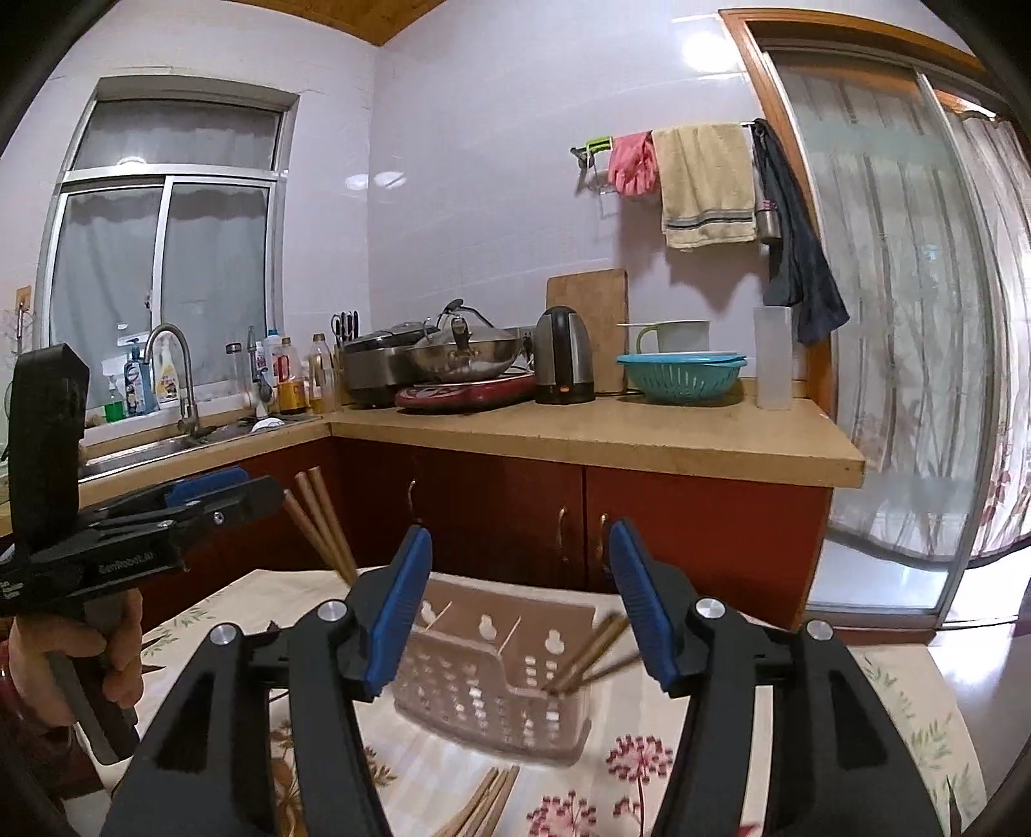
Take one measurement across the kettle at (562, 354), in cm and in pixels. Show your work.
True size: about 13.6 cm
Edge pixels: (534, 356), (591, 353)
Size in the image = sqrt((591 - 534)^2 + (356 - 353)^2) = 57 px
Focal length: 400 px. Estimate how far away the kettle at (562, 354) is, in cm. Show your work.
Depth = focal length * true size / size in the image = 400 * 13.6 / 57 = 95.4 cm
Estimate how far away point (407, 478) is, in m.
0.841
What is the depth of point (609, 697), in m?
0.317
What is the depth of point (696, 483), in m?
0.496
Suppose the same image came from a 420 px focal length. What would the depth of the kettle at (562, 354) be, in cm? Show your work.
Depth = focal length * true size / size in the image = 420 * 13.6 / 57 = 100.2 cm
